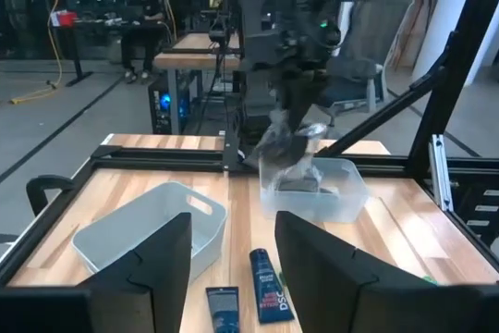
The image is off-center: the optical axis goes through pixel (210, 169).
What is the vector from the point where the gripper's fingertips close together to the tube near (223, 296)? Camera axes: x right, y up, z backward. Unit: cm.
(0.8, -15.3, -29.6)
